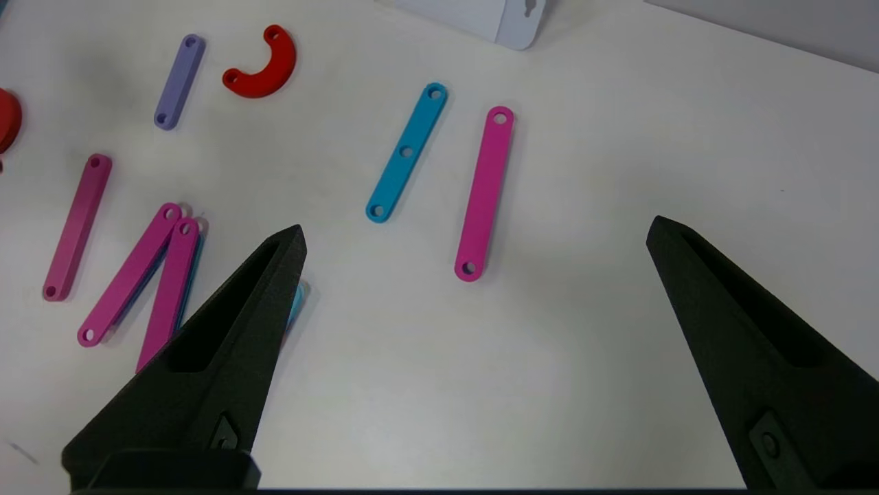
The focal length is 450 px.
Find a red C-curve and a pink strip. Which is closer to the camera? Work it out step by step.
Red C-curve: at (257, 84), depth ≈ 37.2 cm
Pink strip: at (498, 121), depth ≈ 33.7 cm
Comparison: 33.7 < 37.2
Closer: pink strip
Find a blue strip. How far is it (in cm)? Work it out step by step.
Pixel: (431, 102)
Edge pixels: (373, 220), (440, 84)
Apparent span = √((440 − 373)² + (220 − 84)²) = 152 px
True span ≈ 11.9 cm
Distance = focal length × true span / apparent span = 450 × 11.9 / 152 = 35.2 cm
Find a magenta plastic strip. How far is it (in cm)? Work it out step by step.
Pixel: (135, 269)
Edge pixels: (84, 346), (178, 205)
Apparent span = √((178 − 84)² + (346 − 205)²) = 169 px
True span ≈ 13.0 cm
Distance = focal length × true span / apparent span = 450 × 13.0 / 169 = 34.6 cm
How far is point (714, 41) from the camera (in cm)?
33.2
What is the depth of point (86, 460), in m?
0.066
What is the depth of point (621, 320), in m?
0.305
